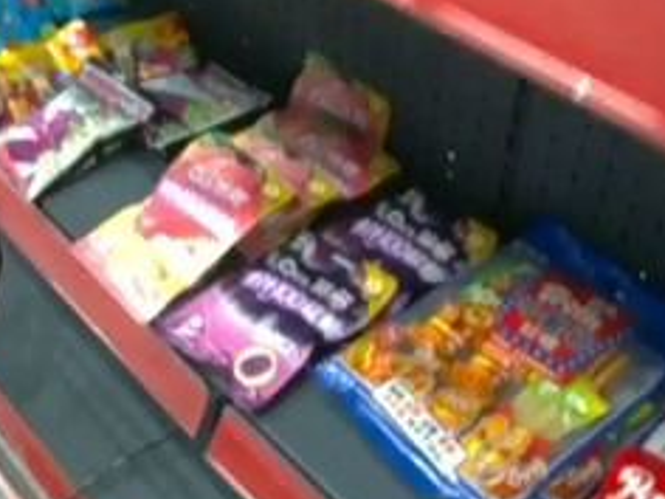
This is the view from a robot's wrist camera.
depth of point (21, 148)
818 mm
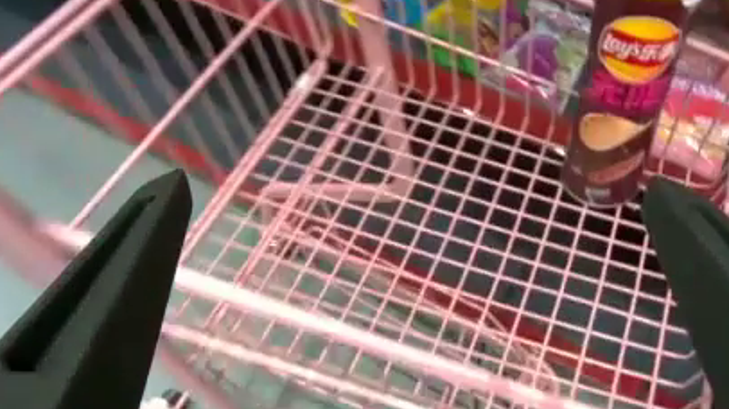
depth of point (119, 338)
92 mm
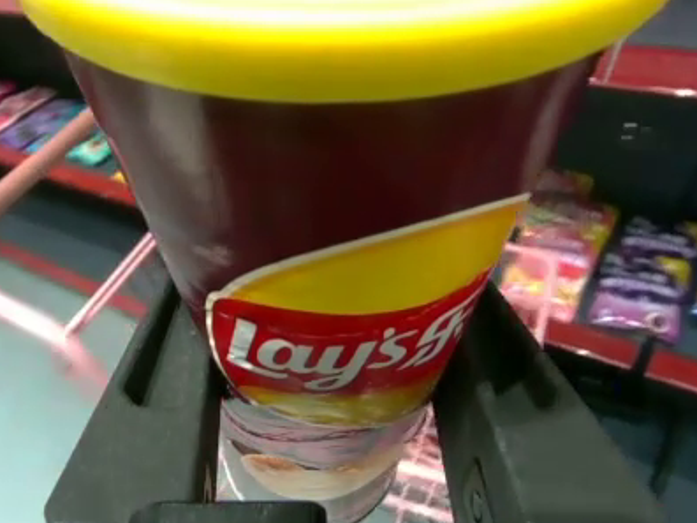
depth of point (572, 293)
875 mm
